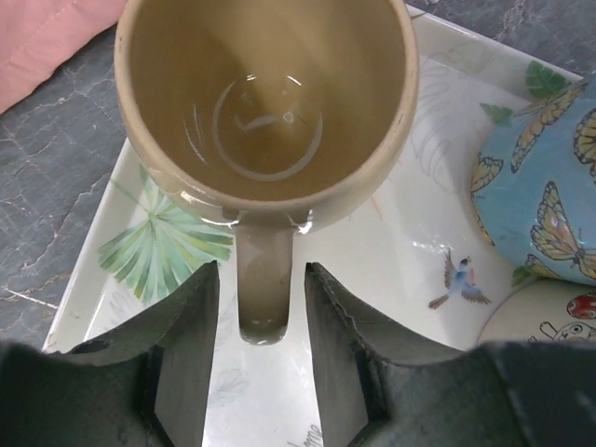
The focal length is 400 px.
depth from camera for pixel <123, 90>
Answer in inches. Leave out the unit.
4.2

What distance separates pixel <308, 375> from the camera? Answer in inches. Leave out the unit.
7.9

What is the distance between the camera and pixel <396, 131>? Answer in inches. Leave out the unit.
4.5

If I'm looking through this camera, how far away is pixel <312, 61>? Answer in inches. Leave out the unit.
6.2

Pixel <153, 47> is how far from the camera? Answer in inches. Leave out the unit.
4.7

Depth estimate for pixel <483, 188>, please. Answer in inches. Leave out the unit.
7.4

